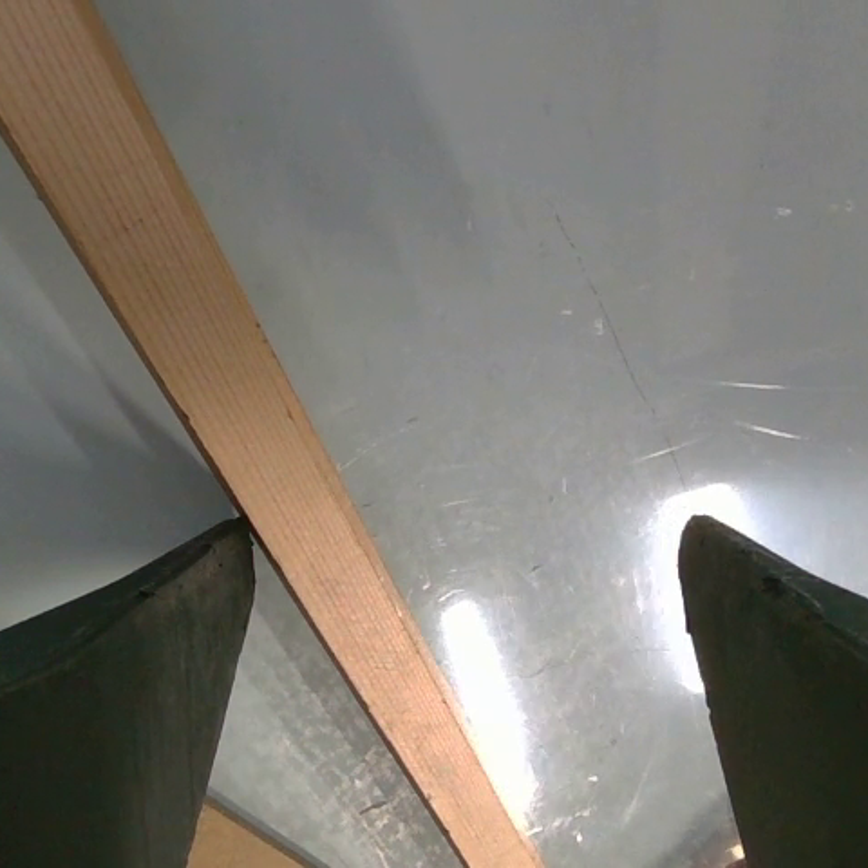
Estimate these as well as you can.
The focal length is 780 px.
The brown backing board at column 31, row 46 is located 10.1 cm from the end effector's fingertips.
